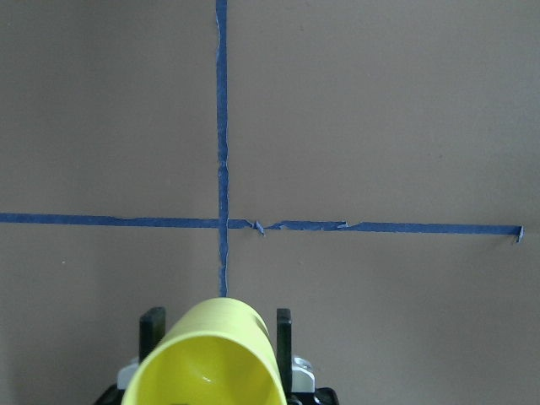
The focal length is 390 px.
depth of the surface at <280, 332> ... 199 millimetres
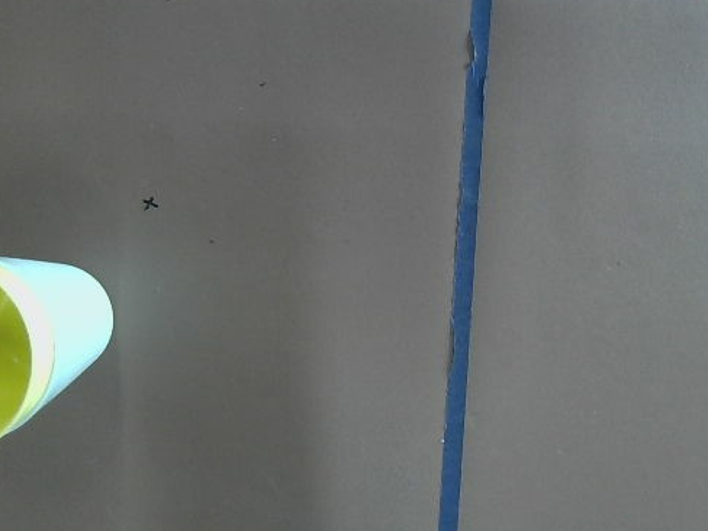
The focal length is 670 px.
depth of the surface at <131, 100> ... 347 millimetres
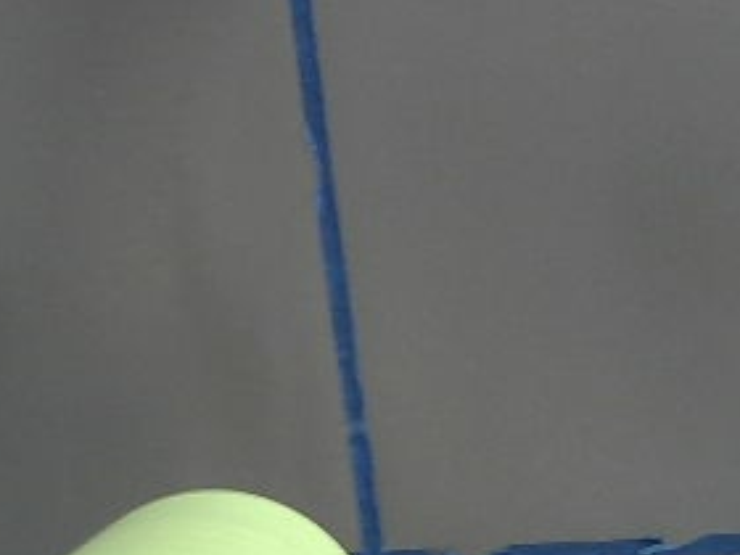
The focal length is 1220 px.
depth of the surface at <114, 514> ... 575 millimetres
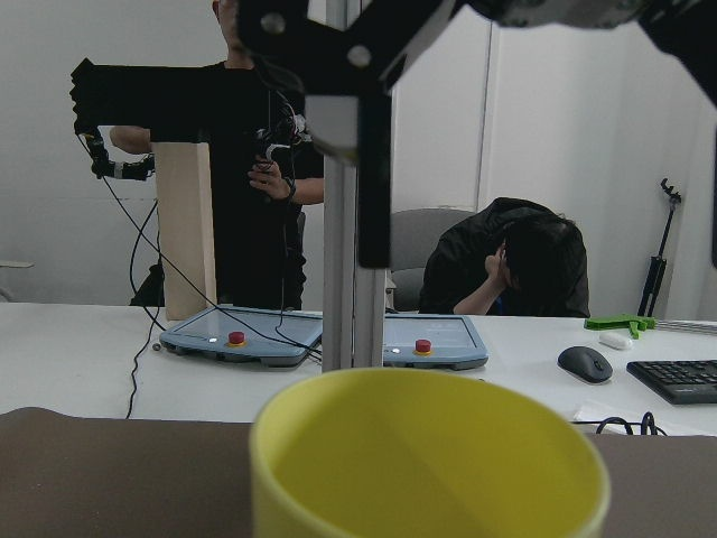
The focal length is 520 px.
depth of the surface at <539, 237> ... 1303 millimetres
